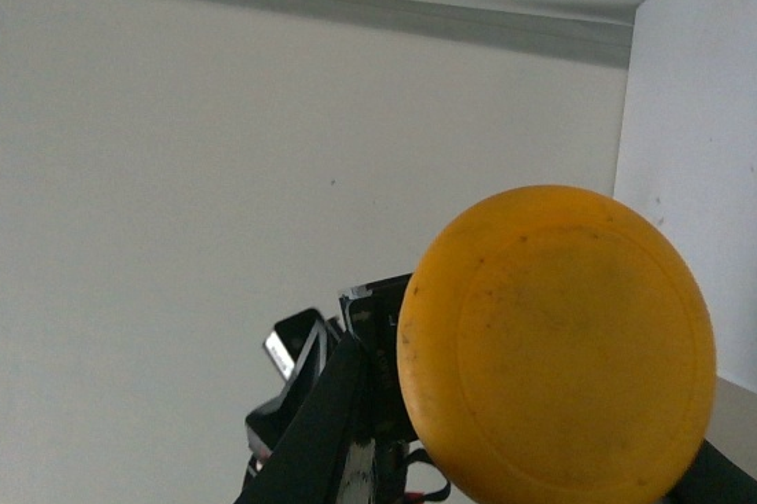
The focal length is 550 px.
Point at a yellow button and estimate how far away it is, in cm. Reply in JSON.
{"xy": [557, 344], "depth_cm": 6.5}
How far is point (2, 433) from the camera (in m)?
0.79
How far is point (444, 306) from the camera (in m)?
0.07
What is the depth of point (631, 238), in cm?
6.9
